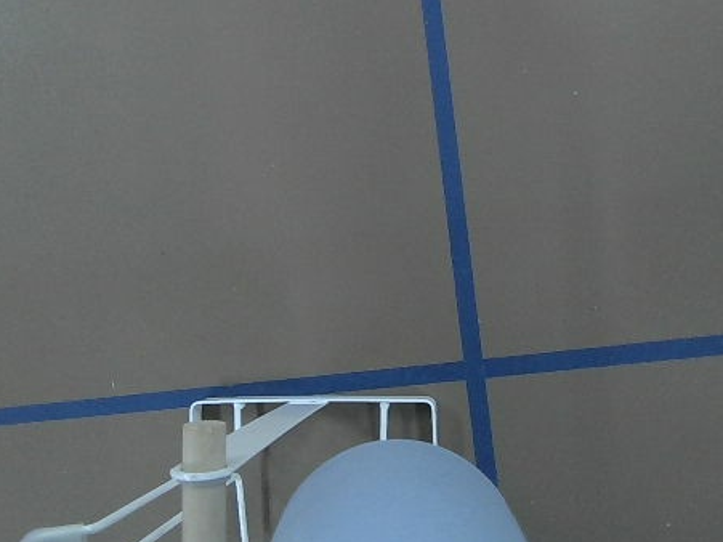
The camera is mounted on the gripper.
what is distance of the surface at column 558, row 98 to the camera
38.6 centimeters
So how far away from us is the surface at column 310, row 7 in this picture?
40.9 centimeters
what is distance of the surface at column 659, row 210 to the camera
37.6 centimeters
